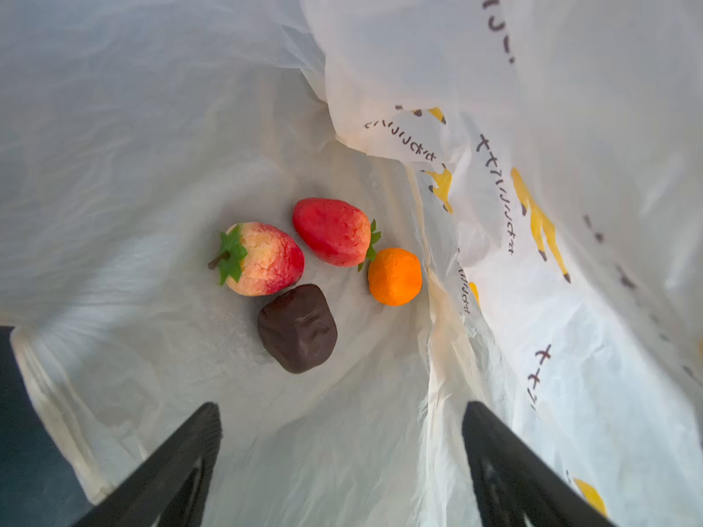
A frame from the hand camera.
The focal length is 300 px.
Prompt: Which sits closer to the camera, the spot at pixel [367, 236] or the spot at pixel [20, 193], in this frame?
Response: The spot at pixel [20, 193] is closer to the camera.

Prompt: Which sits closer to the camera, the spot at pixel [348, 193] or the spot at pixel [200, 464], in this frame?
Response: The spot at pixel [200, 464] is closer to the camera.

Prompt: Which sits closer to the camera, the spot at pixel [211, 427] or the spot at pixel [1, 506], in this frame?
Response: The spot at pixel [211, 427] is closer to the camera.

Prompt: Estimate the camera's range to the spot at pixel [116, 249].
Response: The camera is 17.9 centimeters from the spot at pixel [116, 249].

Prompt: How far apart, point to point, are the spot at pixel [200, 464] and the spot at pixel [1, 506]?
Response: It's about 16.2 centimeters.

